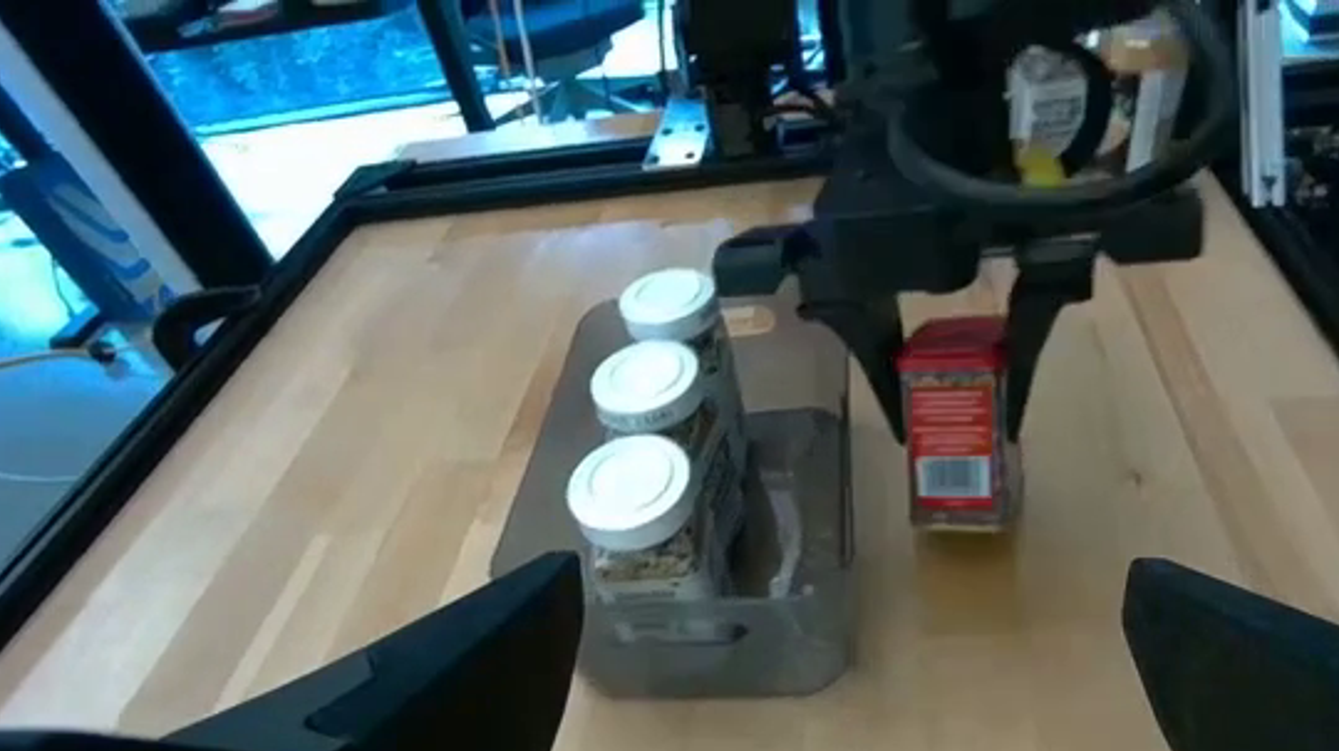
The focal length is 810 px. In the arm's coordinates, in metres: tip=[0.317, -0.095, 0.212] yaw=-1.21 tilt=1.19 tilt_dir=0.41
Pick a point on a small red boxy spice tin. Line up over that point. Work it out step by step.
Small red boxy spice tin: pixel (958, 425)
Spot straight below the gripper: below the image
Error right in the image ≈ 0.054 m
Error up in the image ≈ 0.185 m
Image right, in the arm's axes = (cos(yaw), sin(yaw)) = (cos(-1.21), sin(-1.21)) = (0.353, -0.936)
Image up, in the arm's axes = (-sin(yaw), cos(yaw)) = (0.936, 0.353)
Move = error right × image right + error up × image up = 0.054 × (0.353, -0.936) + 0.185 × (0.936, 0.353) = (0.192, 0.015) m
Goal = tip + move = (0.317, -0.095) + (0.192, 0.015) = (0.509, -0.080) m
Distance to move = √(0.192² + 0.015²) = 0.193 m
Lined up already (within 0.02 m)? 0.193 ≥ 0.02, so no
